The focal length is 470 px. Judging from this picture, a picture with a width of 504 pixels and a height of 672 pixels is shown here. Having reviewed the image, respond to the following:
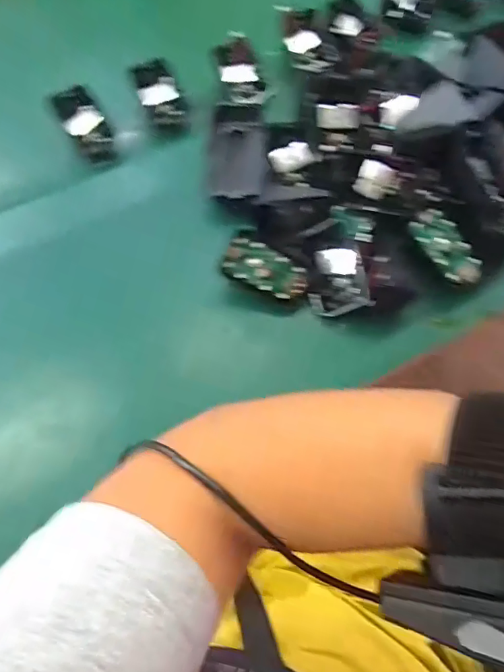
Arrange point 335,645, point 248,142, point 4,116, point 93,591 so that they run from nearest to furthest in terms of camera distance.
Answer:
point 93,591
point 335,645
point 248,142
point 4,116

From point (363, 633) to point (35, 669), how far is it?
252 millimetres

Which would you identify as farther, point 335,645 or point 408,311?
point 408,311

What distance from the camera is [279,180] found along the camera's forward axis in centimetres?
43.2

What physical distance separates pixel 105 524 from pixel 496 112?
0.415 meters

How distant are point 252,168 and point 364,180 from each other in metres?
0.106

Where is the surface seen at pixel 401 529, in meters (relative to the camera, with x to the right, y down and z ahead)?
(0.052, 0.067, 0.162)

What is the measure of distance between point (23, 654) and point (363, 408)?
139 mm

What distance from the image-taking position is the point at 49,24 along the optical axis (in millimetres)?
753

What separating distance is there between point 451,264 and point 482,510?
0.268 m

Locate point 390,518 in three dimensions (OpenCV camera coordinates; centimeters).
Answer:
(4.8, 6.3, 16.4)

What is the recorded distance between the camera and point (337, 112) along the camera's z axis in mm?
420

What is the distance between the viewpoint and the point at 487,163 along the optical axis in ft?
1.274

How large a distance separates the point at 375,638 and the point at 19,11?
3.037ft

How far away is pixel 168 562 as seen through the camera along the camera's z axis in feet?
0.553

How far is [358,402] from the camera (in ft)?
0.637

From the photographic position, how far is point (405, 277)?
0.363 m

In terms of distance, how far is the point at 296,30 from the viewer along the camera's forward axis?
20.52 inches

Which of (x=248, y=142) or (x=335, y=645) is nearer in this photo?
(x=335, y=645)

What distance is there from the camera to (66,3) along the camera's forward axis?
0.749 m

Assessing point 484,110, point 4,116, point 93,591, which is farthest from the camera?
point 4,116

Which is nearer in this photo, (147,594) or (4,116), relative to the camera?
(147,594)

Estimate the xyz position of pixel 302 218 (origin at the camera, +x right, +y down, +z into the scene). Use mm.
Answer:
(42, -98, 391)
